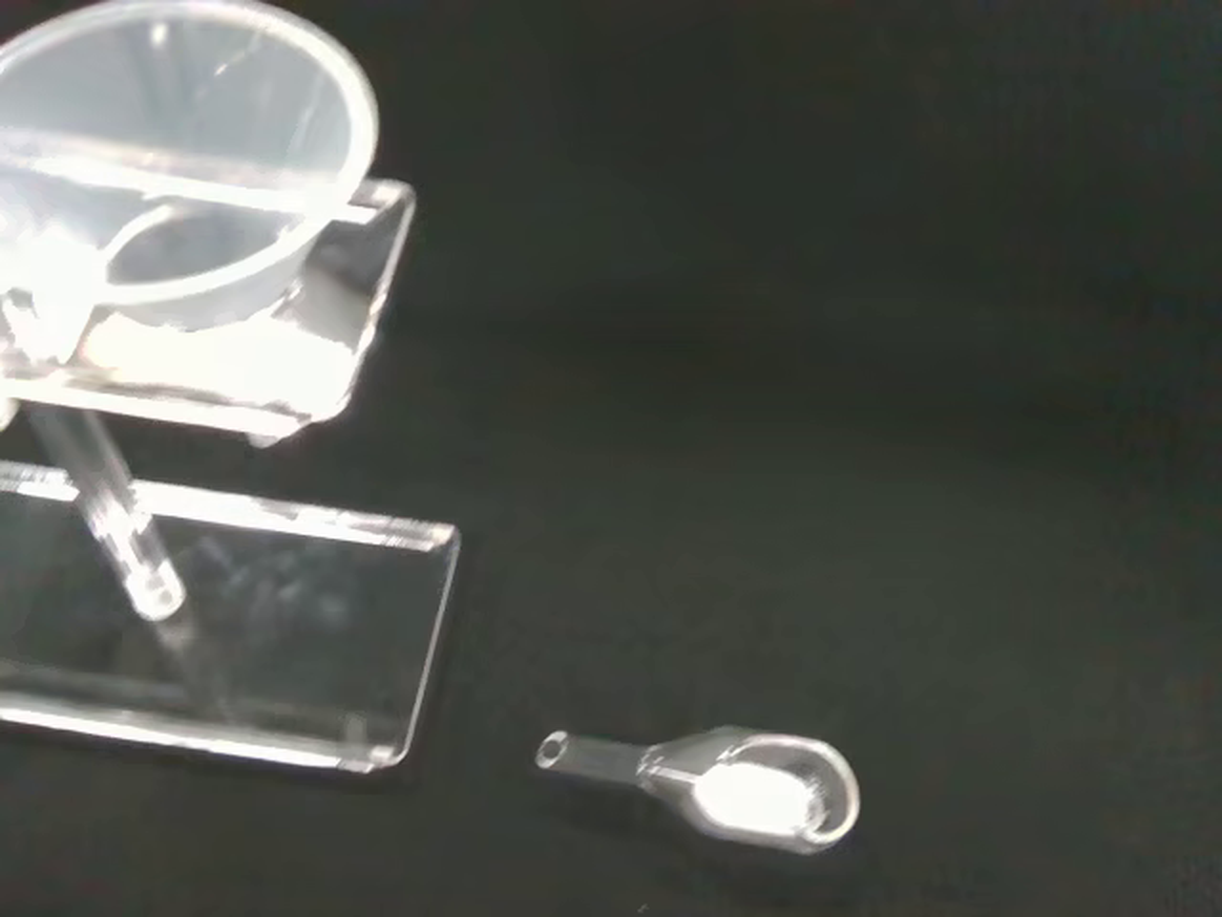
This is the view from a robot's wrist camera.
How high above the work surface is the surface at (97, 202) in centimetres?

Roughly 18 centimeters.

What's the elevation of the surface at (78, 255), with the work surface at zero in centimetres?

Roughly 18 centimeters.

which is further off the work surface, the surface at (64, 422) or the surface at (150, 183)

The surface at (150, 183).

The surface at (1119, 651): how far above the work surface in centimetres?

Roughly 0 centimeters.

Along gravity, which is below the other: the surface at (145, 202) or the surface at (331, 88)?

The surface at (145, 202).

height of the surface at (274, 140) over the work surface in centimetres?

Roughly 20 centimeters.

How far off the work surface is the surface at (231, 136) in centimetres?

Roughly 20 centimeters.

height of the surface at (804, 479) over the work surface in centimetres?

Roughly 0 centimeters.

